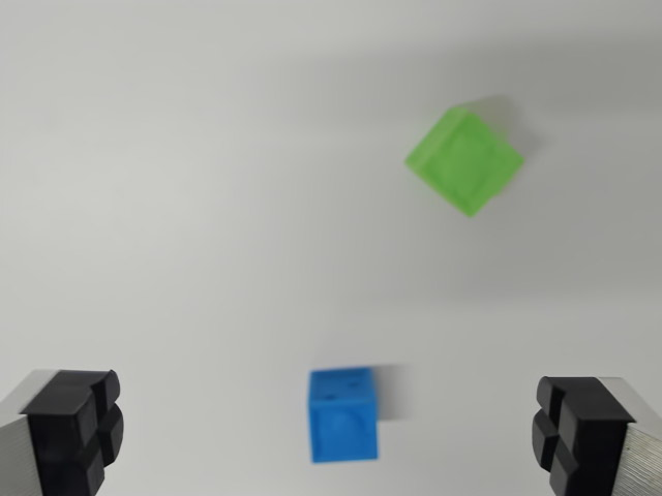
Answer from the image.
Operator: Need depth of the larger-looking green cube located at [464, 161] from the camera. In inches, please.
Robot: 14.2
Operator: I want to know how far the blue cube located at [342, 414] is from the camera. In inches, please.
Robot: 16.1
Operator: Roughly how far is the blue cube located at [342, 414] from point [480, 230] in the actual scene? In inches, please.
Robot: 7.2
